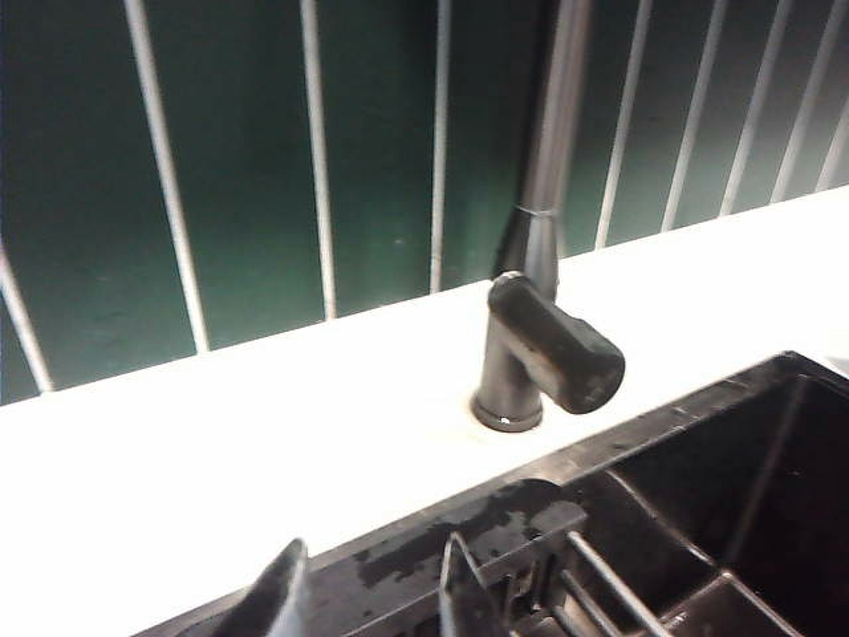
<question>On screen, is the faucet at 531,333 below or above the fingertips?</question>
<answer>above</answer>
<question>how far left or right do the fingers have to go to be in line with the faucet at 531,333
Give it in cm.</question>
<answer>right: 5.1 cm</answer>
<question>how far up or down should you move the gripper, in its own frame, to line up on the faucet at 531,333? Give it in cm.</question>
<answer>down: 5.7 cm</answer>
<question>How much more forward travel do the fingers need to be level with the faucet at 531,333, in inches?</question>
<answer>~6.7 in</answer>
